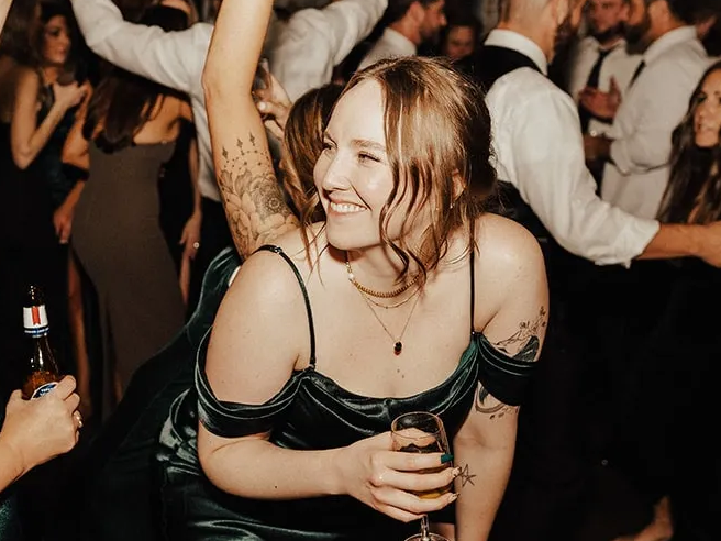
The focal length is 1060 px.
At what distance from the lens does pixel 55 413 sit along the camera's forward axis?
1.31 metres

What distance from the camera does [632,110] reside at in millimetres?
4361

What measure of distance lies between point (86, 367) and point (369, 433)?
3135 millimetres

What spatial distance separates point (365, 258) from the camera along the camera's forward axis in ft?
4.75

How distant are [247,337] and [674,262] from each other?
6.26ft

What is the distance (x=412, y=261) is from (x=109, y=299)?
2376 mm

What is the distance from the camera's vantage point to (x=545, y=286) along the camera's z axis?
1638 mm

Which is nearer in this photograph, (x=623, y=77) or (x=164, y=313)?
(x=164, y=313)

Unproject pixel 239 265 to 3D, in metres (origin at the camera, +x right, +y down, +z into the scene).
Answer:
(-0.22, -0.01, 1.88)

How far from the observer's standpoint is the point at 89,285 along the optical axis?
428cm

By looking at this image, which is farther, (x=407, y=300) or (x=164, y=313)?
(x=164, y=313)

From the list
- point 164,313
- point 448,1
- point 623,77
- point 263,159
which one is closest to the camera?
point 263,159

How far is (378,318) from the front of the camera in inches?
58.0

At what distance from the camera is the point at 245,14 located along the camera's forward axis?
167cm

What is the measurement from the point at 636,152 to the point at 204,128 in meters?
1.89

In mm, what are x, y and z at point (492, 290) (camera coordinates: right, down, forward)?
(182, 31, 1566)

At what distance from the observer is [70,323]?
15.0ft

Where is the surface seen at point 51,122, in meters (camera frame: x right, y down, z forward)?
(-1.26, -0.61, 4.23)

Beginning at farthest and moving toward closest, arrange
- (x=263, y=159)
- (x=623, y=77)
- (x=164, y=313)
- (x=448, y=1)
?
(x=448, y=1)
(x=623, y=77)
(x=164, y=313)
(x=263, y=159)

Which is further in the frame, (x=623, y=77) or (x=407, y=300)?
(x=623, y=77)

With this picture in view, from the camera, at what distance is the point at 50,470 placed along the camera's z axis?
3625 mm

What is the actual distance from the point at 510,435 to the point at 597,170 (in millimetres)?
4899

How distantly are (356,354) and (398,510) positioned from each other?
270mm
